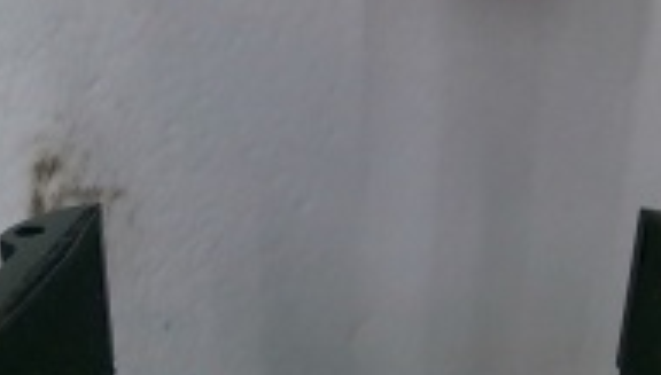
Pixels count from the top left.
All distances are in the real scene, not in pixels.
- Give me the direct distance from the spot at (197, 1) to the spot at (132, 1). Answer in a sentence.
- The straight-line distance between the spot at (197, 1) and the spot at (132, 1) is 1.3cm.
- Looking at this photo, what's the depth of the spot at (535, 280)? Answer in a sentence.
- In camera coordinates, the spot at (535, 280) has a depth of 16.1cm.
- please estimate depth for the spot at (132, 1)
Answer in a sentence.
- By my estimate, the spot at (132, 1) is 14.8cm from the camera.
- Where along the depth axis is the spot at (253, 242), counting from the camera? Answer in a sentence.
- Seen from the camera, the spot at (253, 242) lies at a depth of 16.2cm.
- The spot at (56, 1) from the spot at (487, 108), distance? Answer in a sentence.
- The direct distance between the spot at (56, 1) and the spot at (487, 108) works out to 8.9cm.
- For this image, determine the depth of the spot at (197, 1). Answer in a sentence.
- The spot at (197, 1) sits 14.8cm from the camera.
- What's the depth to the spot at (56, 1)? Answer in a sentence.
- The distance from the camera to the spot at (56, 1) comes out to 14.8cm.
